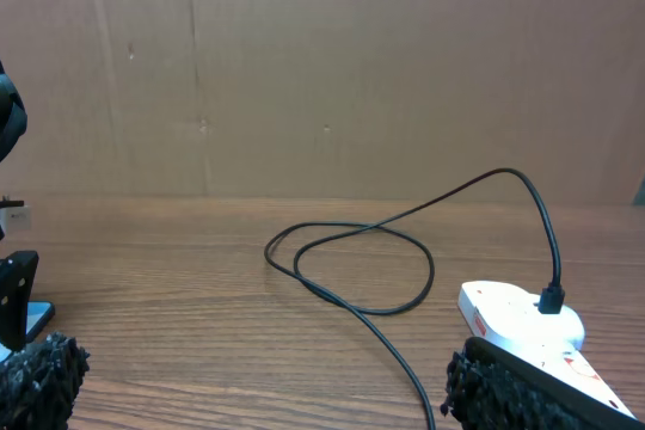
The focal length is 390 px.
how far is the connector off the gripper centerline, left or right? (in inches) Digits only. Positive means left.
-8.1
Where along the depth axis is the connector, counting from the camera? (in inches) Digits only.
11.0
